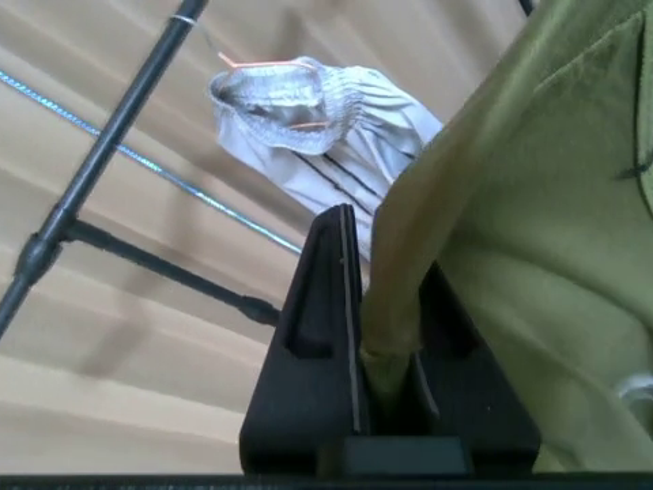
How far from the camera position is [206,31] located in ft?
2.522

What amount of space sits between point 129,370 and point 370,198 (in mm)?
570

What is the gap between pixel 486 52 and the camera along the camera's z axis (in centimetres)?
116.0

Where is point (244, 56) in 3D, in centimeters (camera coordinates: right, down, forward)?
(-15.5, -35.4, 83.1)

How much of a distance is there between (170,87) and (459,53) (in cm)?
73.5

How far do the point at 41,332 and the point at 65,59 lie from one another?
1.457ft

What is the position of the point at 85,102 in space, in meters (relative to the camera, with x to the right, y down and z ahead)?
(-0.365, -0.215, 0.668)

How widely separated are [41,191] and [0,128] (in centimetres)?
10.8

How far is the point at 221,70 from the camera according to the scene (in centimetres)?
79.4

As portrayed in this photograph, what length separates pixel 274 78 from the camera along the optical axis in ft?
1.834

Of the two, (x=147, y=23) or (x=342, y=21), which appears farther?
(x=342, y=21)

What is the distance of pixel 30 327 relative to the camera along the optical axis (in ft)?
2.406

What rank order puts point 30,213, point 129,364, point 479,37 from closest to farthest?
point 30,213 < point 129,364 < point 479,37

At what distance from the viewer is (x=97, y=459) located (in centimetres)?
89.0

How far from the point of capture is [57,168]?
696 mm

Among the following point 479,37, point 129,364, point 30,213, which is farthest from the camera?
point 479,37

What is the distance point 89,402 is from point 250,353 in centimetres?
34.5

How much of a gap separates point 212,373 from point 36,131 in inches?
23.34

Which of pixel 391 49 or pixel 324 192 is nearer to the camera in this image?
pixel 324 192

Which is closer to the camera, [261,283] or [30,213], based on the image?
[30,213]

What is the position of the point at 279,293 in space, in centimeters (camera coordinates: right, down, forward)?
(-11.1, 11.3, 104.5)

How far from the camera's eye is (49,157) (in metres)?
0.681

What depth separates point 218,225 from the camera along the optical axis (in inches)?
33.90
